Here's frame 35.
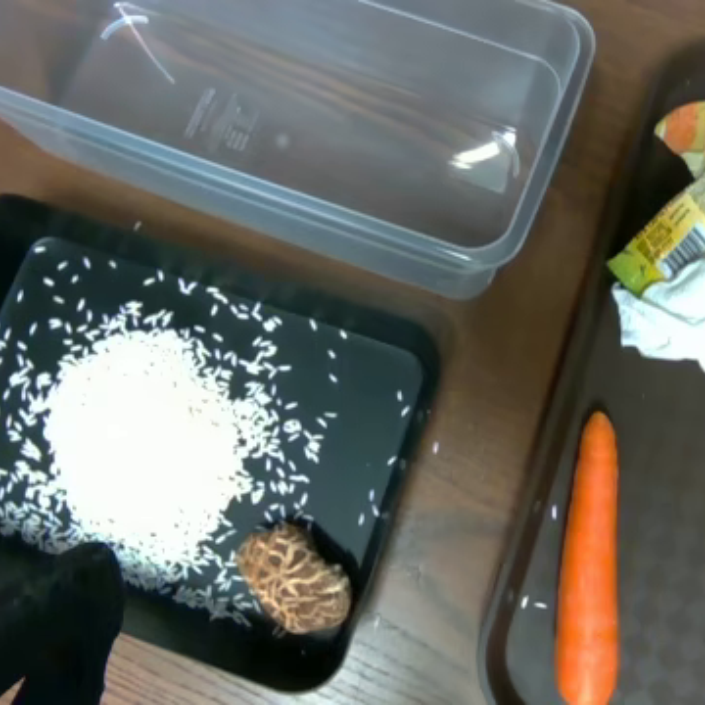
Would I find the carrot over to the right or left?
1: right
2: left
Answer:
1
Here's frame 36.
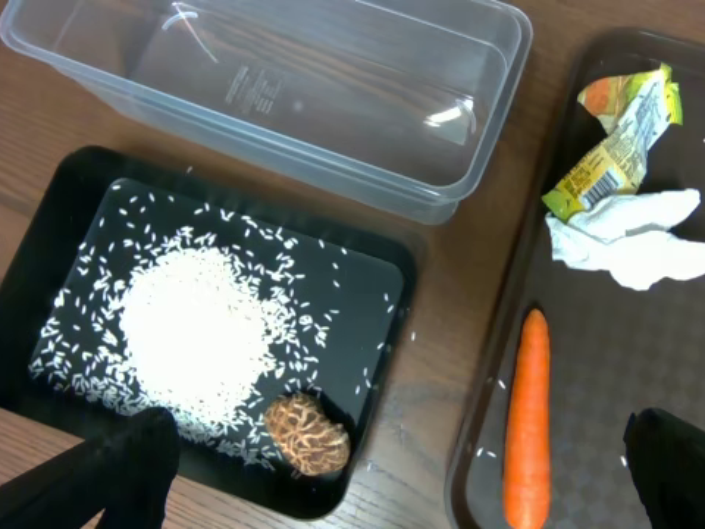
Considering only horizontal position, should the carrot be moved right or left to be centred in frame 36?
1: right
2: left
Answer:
2
